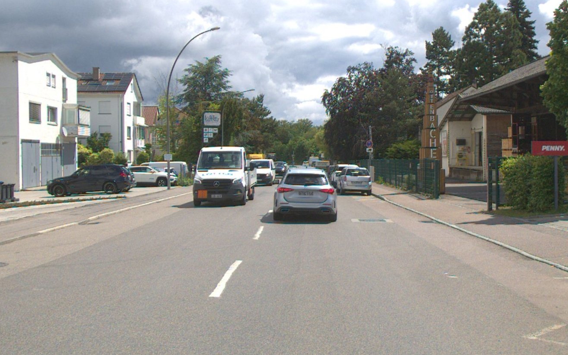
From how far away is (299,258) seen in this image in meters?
11.7

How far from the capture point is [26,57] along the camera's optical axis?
5207cm

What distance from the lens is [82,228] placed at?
1887 centimetres

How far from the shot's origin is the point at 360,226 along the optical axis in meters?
18.2

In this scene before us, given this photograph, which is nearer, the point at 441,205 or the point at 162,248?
the point at 162,248

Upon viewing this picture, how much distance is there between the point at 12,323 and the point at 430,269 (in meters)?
6.04

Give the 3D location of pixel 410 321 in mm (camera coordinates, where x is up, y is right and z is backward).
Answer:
(-1393, 1279, -7028)

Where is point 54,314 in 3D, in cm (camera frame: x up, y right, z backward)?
(-136, -238, -739)

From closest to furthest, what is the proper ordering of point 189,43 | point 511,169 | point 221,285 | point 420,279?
point 221,285 → point 420,279 → point 511,169 → point 189,43

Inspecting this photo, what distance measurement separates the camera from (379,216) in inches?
882

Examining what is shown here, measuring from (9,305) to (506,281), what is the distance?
6369 mm

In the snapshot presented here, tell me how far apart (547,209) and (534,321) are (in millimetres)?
13879

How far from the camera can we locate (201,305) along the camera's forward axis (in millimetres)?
7875

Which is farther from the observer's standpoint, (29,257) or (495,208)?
(495,208)

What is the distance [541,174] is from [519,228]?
3.58 meters

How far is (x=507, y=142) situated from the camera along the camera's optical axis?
44.4 meters

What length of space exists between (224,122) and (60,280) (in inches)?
2722

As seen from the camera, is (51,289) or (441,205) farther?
(441,205)

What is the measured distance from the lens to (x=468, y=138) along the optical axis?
6196 cm

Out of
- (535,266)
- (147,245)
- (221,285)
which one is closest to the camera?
(221,285)

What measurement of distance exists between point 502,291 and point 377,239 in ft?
21.4

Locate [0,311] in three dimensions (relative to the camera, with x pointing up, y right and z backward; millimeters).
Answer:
(-1398, -3091, -7790)

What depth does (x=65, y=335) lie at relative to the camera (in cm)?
657
